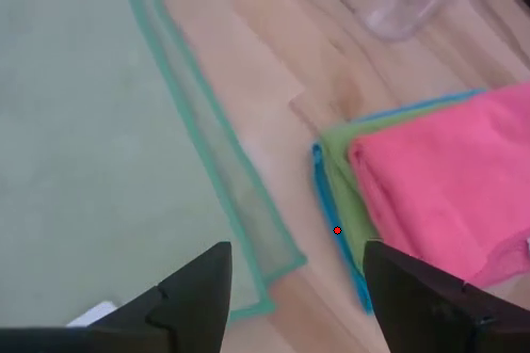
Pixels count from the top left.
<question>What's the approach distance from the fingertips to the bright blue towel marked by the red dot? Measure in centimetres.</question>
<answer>11.8</answer>
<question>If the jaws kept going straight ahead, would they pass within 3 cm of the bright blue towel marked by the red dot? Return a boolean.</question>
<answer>False</answer>
